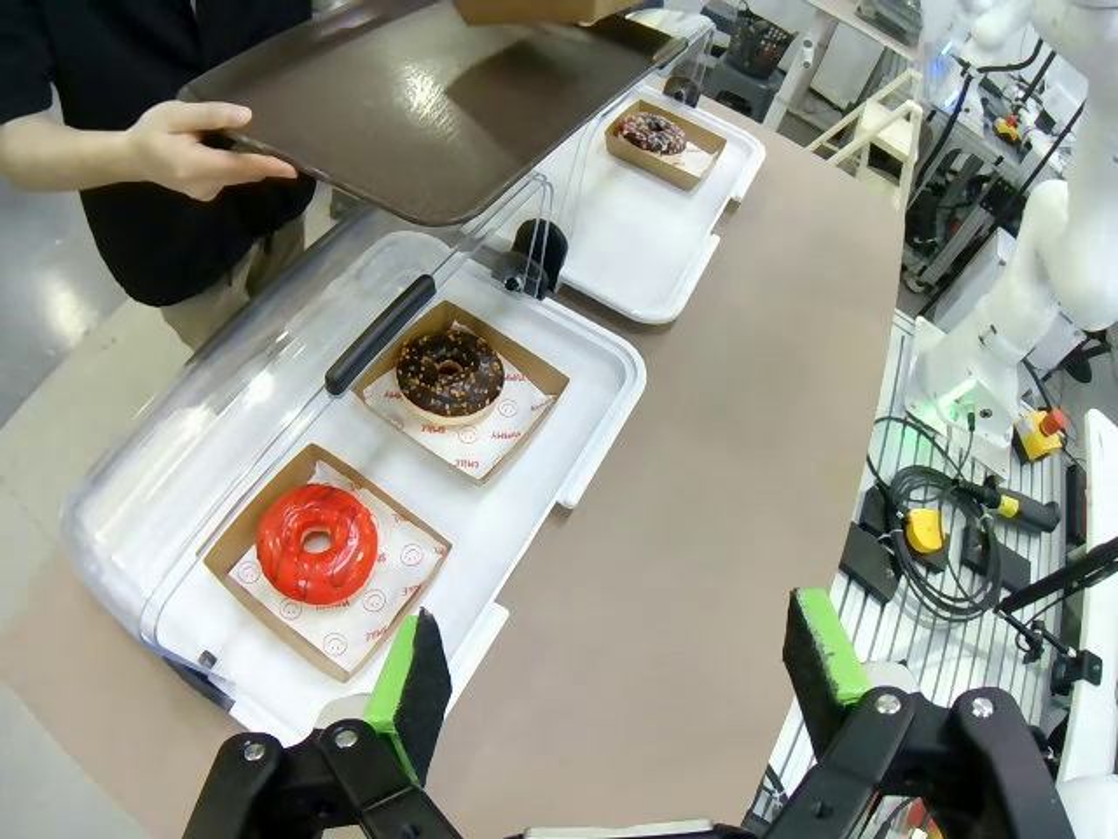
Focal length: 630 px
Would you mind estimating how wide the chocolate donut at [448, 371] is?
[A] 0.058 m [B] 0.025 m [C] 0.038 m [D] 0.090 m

[D] 0.090 m

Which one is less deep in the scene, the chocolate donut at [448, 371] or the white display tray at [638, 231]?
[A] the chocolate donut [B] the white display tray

[A] the chocolate donut

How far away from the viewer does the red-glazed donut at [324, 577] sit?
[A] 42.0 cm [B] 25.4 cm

[A] 42.0 cm

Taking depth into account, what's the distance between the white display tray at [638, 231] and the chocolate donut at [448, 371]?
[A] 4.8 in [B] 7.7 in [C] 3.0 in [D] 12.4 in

[D] 12.4 in

